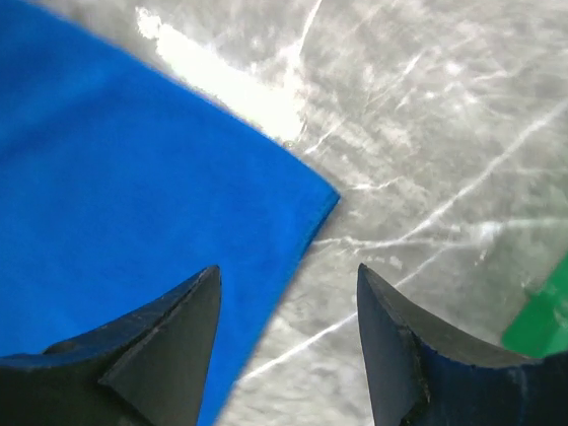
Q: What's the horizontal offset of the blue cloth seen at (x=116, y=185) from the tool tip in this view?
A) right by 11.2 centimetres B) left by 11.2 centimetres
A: B)
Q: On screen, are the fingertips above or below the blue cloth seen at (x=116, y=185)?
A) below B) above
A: A)
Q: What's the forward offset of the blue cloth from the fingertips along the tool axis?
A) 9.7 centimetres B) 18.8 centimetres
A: A)
